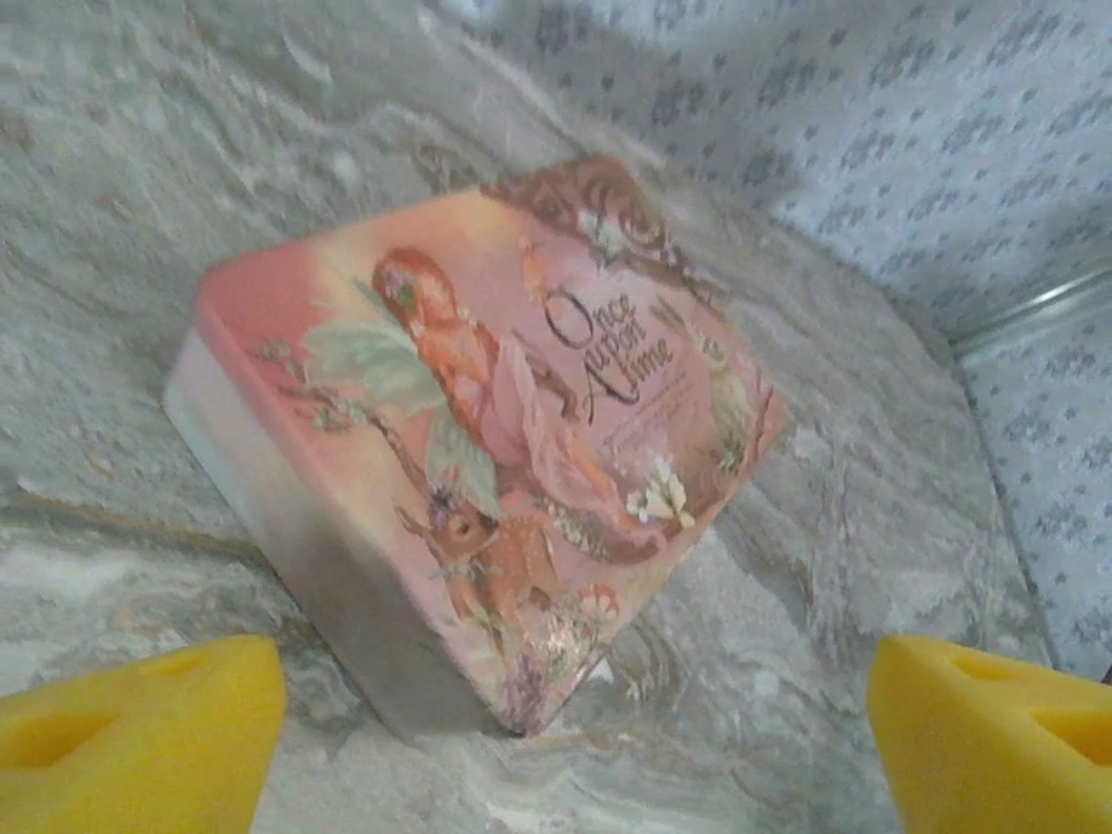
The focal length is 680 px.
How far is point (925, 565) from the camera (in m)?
0.586
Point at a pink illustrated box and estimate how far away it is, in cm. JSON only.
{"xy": [476, 407], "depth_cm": 24.6}
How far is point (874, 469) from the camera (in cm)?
59.4
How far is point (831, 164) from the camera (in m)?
0.616
